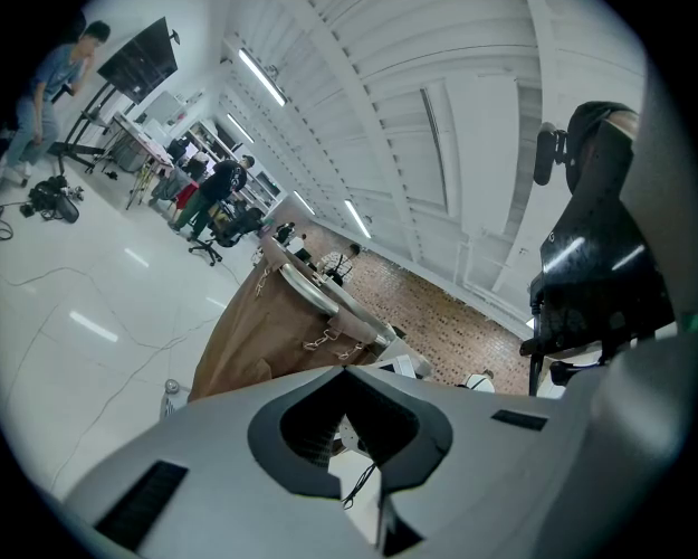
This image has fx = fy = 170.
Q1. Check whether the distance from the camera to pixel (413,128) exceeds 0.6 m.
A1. yes

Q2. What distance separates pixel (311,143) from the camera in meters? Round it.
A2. 2.7 m

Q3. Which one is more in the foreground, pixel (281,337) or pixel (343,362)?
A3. pixel (281,337)

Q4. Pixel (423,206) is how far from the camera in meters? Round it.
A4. 2.3 m

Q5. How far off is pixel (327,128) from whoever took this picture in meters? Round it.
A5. 2.1 m

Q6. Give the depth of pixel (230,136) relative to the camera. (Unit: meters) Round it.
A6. 2.9 m

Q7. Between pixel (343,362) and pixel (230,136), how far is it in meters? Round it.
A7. 5.4 m

